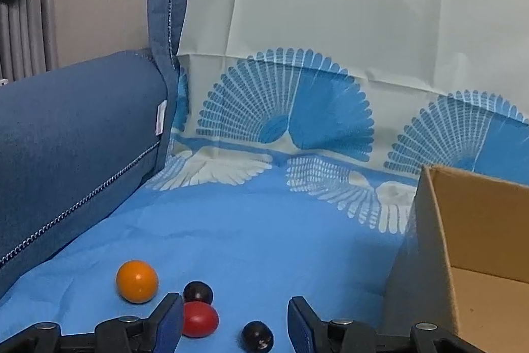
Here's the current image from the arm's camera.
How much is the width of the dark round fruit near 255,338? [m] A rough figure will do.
0.03
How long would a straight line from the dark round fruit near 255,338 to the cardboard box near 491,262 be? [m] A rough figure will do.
0.25
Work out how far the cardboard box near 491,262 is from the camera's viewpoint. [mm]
321
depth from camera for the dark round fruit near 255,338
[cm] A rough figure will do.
29
